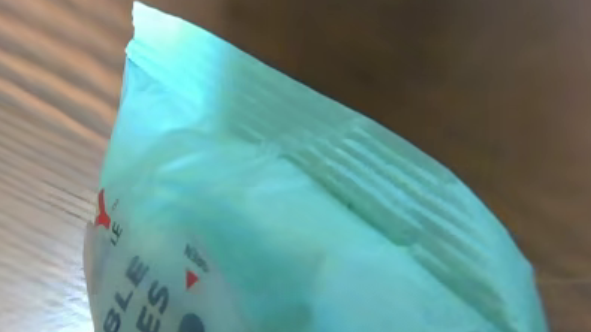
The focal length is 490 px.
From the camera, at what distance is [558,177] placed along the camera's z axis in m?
0.163

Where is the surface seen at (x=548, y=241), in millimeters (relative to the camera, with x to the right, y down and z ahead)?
(79, 24, 164)

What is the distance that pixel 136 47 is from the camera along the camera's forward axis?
139 millimetres

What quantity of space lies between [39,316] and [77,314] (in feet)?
0.039

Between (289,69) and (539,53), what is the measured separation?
0.078 m

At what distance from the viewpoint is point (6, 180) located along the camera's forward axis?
0.141m

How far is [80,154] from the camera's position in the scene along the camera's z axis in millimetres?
144

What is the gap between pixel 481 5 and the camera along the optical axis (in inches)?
6.17

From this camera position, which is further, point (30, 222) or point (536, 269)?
point (536, 269)

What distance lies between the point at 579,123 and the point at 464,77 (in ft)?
0.130

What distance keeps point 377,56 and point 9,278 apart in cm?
13.5

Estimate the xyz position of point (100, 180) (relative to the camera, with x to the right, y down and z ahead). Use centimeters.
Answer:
(-5.8, 0.4, 13.9)

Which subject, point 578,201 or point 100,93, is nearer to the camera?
point 100,93

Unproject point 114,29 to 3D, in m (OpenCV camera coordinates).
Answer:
(-0.055, -0.042, 0.143)

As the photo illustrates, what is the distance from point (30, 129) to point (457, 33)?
0.442 ft

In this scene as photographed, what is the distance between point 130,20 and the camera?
0.144 m

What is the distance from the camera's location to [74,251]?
145 mm

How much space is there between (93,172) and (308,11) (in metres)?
0.083

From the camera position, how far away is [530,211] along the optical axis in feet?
0.534

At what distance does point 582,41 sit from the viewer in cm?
16.1
